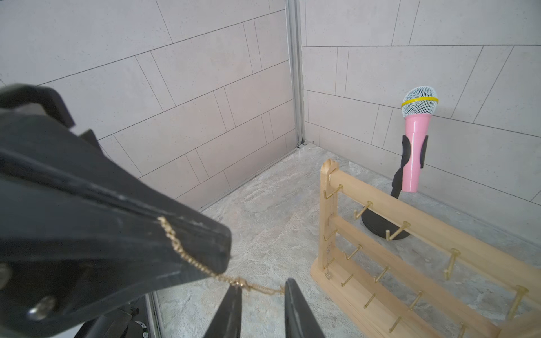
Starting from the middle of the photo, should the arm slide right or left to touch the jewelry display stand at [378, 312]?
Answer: Right.
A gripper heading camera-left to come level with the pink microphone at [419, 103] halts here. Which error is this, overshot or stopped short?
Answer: Overshot.
